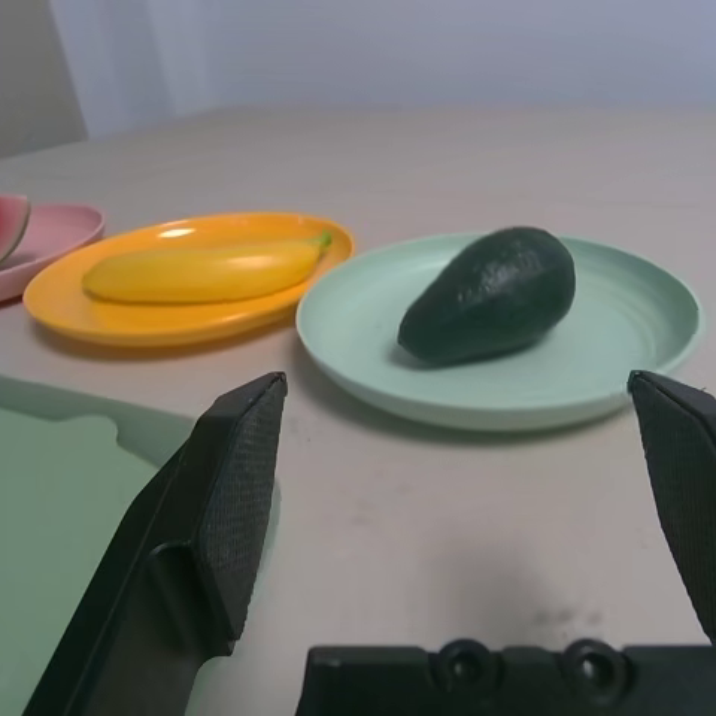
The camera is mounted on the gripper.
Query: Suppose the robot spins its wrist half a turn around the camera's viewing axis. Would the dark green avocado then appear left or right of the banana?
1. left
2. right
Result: 1
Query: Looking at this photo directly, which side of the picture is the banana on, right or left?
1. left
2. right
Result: 1
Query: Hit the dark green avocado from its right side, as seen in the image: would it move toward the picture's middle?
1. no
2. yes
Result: 2
